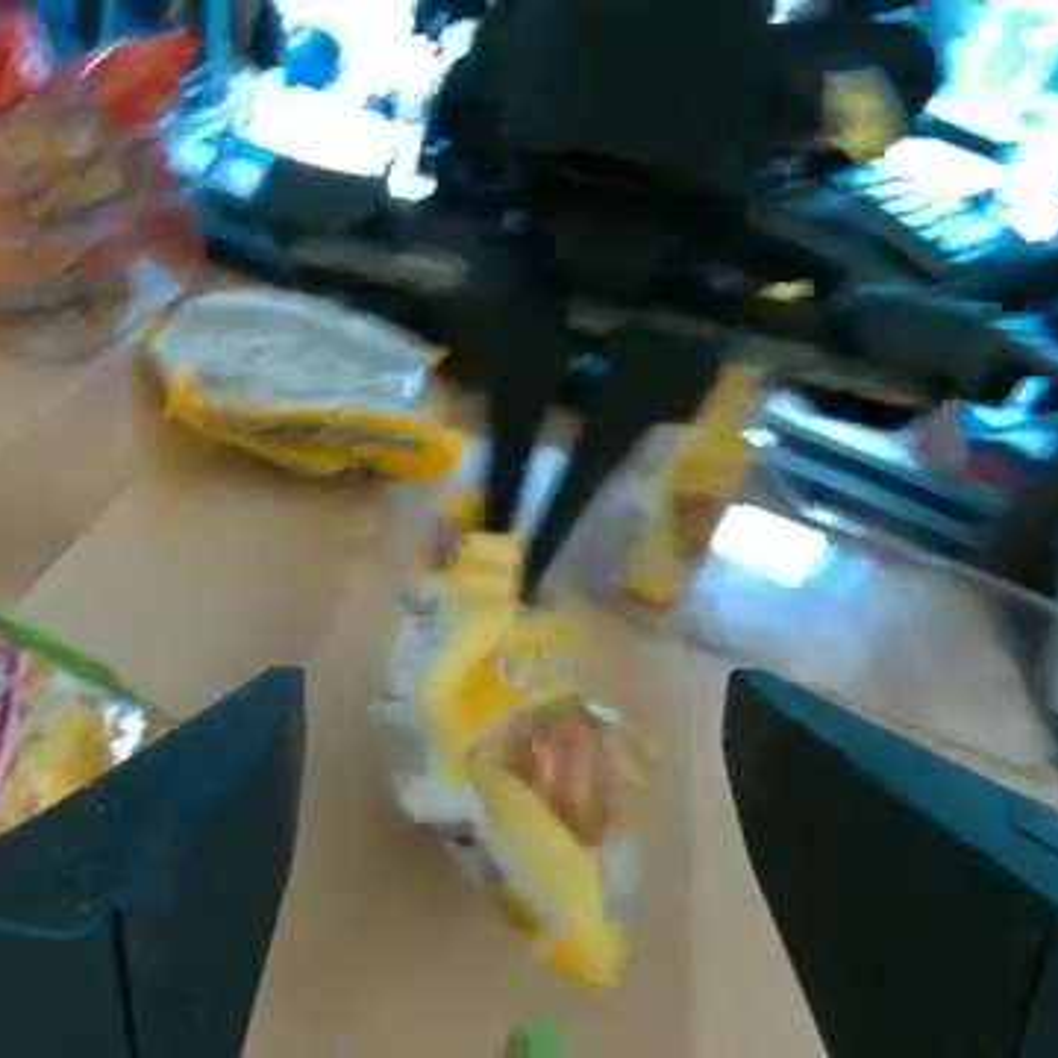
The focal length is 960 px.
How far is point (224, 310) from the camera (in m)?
0.45
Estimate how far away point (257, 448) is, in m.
0.39
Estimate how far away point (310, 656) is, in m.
0.33
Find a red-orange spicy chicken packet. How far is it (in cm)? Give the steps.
Position in the image: (66, 192)
Edges: (73, 63), (73, 307)
Size in pixels = 307 - 63 = 244 px
Real size ≈ 10.1 cm
Distance from the camera = focal length * real size / size in pixels = 960 * 10.1 / 244 = 39.7 cm
